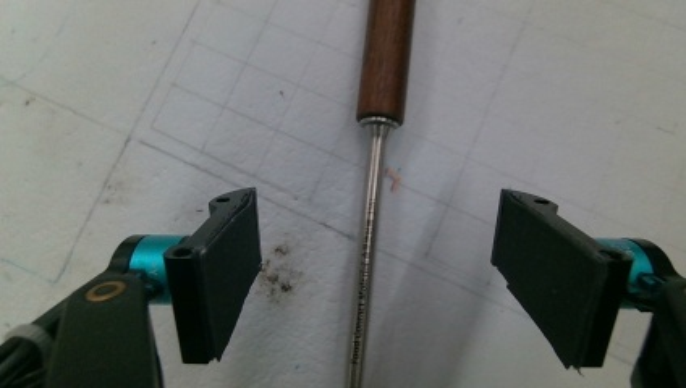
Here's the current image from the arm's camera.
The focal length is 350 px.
[request] Give a pixel on the thin steel shaft, and its distance along the optical axis in centimeters.
[reply] (372, 201), 12.9 cm
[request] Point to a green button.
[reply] I can't answer that: there isn't a green button in the photo.
[request] What distance separates the point at (345, 156) from the camera?
[reply] 13.4 cm
